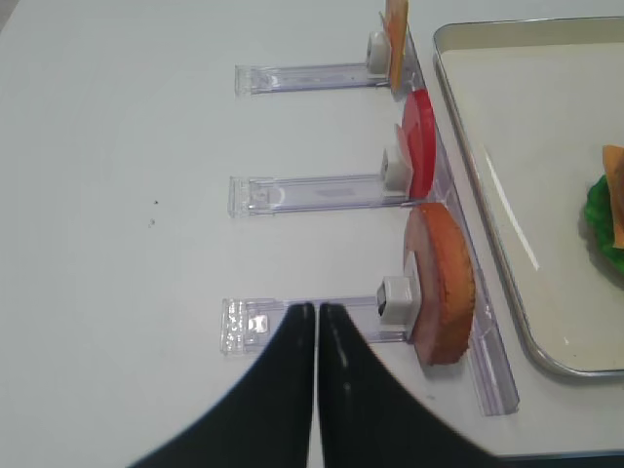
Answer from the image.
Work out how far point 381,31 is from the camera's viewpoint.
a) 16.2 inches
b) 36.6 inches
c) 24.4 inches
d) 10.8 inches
a)
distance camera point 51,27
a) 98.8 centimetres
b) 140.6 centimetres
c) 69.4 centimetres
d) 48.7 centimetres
d)
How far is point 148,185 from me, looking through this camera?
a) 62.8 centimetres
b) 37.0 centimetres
b)
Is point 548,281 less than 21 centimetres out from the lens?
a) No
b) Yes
a)
